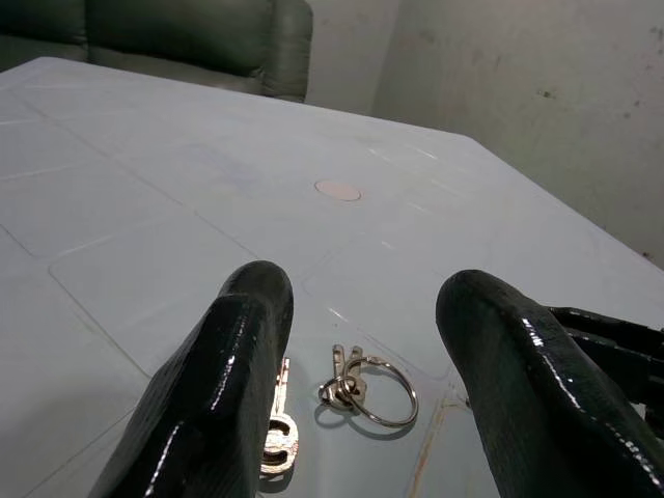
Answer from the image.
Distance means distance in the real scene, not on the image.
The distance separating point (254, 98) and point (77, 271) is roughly 57.6 centimetres.
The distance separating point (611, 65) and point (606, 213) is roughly 29.8 centimetres.
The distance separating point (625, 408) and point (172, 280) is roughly 23.8 centimetres.
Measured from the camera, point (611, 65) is 84.9 centimetres away.
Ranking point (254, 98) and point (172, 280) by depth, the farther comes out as point (254, 98).
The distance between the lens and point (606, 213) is 84.2 centimetres.
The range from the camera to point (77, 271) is 23.9 centimetres.
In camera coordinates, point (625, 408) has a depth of 6.0 centimetres.
